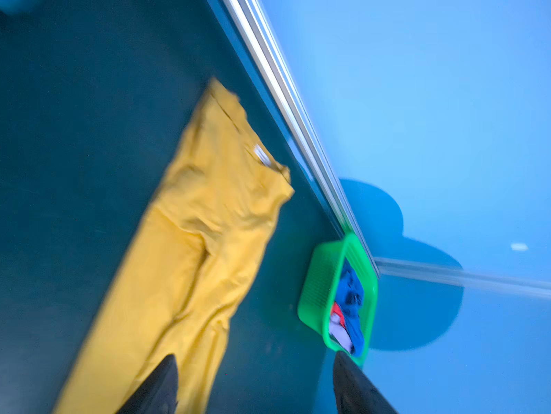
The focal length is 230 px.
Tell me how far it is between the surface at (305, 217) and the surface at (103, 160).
44.9 cm.
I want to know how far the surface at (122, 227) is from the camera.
25.4 cm.
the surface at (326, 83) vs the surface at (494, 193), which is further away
The surface at (494, 193).
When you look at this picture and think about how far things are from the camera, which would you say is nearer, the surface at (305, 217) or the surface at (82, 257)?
The surface at (82, 257).
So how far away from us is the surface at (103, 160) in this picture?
23.7 cm.
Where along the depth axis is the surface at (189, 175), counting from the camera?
30.4 cm.
